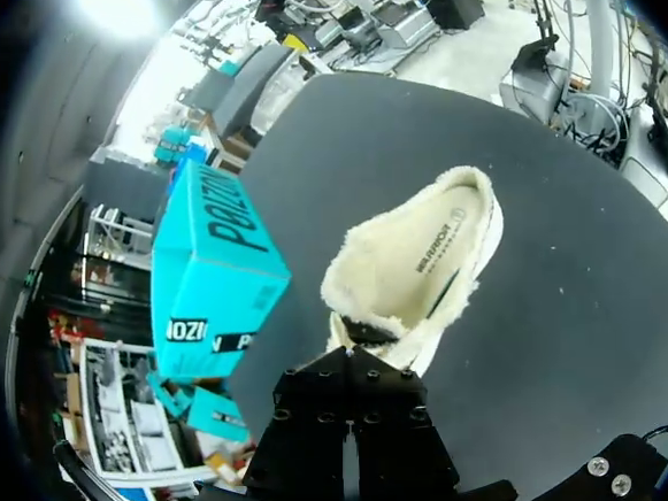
Estimate the distance between the camera and point (329, 234). Use meters. No need to be exact. Answer: It's 0.34 m away.
Estimate the distance between the camera and point (260, 403). Use meters. No need to be exact. Answer: It's 0.35 m away.
Estimate the distance between the camera and point (194, 214). Use meters. No need to be exact. Answer: It's 0.31 m away.
Estimate the distance between the camera and point (431, 132). Use meters. No need to be exact. Answer: It's 0.27 m away.
Estimate the distance between the camera and point (225, 166). Use meters. No need to be exact. Answer: It's 1.18 m away.
Estimate the distance between the camera and point (532, 337). Use meters. No need to be exact. Answer: It's 0.15 m away.
Looking at this photo, what's the depth of point (480, 313)? Use meters. No need to be exact. Answer: Approximately 0.19 m.
Tell me the distance between point (532, 337) and point (480, 313). Use meters. No need to be exact. Answer: They're about 0.06 m apart.
